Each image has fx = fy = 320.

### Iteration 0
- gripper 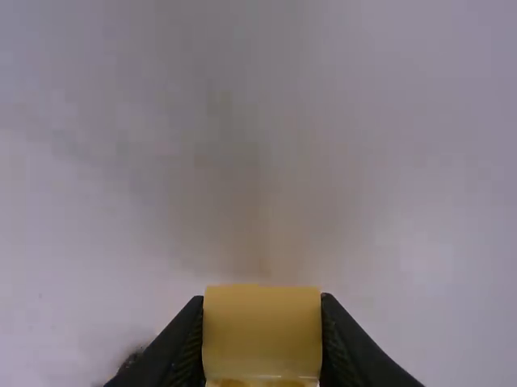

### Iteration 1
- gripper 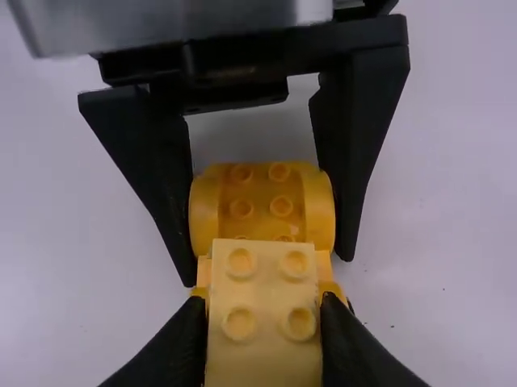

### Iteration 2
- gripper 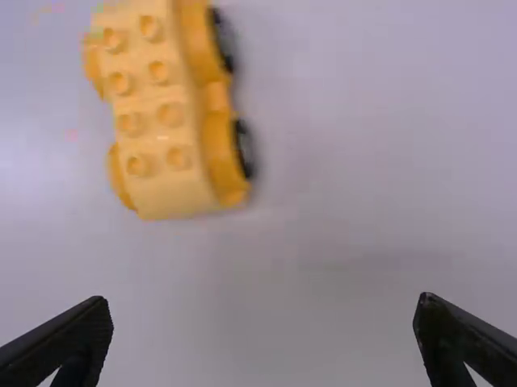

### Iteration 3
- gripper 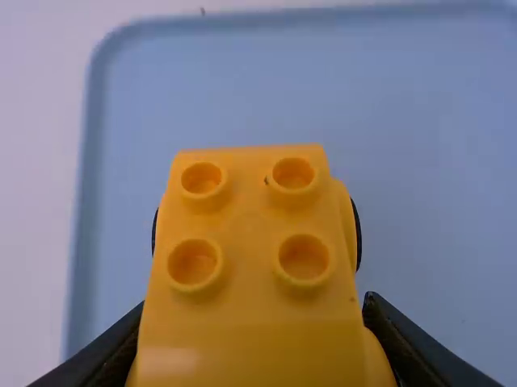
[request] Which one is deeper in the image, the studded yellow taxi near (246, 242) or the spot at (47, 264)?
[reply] The spot at (47, 264).
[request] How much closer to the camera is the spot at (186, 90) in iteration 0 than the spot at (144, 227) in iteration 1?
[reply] 0.059m.
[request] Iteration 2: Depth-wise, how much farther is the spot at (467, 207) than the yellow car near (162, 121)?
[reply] About 0.022m.
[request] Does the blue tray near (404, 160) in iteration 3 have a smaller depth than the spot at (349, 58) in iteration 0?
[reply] Nope.
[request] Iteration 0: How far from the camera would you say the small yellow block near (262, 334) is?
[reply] About 0.082m.
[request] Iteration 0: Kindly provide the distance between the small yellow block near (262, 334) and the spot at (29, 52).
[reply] About 0.101m.
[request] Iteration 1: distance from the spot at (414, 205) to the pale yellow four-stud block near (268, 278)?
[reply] About 0.099m.
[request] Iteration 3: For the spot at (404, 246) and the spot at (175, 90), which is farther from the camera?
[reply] The spot at (175, 90).
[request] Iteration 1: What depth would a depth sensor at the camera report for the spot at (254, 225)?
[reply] About 0.121m.
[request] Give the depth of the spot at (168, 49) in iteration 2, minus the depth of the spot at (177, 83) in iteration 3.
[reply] -0.070m.
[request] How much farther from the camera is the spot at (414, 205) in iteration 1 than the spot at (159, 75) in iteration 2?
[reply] 0.039m.
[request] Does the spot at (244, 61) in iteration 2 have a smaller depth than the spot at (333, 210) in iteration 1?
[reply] Nope.
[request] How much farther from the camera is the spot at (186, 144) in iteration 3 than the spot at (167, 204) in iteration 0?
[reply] 0.061m.
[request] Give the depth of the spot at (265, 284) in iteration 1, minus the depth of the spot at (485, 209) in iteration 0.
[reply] -0.022m.
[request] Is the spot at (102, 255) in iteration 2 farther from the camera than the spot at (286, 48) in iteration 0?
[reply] Yep.
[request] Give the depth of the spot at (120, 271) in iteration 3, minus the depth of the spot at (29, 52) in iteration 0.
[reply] 0.068m.
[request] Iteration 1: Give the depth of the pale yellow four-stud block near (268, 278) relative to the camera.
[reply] About 0.092m.
